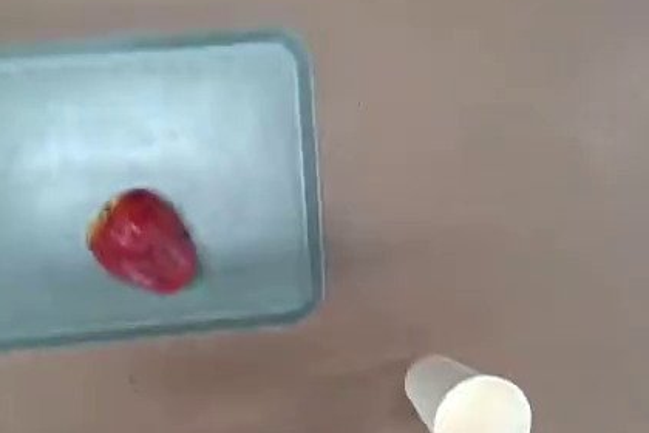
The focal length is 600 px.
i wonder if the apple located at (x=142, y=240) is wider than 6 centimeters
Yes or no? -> yes
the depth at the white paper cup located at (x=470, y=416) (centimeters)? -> About 46.3 centimeters.
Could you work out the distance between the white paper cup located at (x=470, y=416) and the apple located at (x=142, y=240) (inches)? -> 11.3 inches or so.
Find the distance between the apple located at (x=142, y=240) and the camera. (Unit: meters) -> Its depth is about 0.457 meters.
